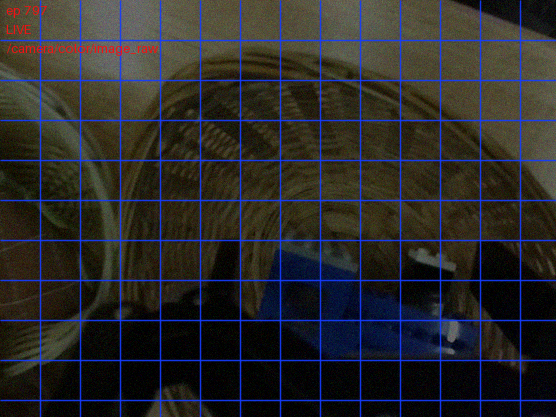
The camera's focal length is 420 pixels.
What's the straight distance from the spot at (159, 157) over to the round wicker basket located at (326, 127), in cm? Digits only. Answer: 6.9
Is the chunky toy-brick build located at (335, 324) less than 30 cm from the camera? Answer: yes
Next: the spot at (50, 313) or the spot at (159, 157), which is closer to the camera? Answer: spot at (159, 157)
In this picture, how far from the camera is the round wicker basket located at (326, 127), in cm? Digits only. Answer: 17.7
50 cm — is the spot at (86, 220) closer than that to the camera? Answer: yes
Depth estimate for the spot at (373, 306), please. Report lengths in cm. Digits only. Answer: 17.3
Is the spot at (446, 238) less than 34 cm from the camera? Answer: yes
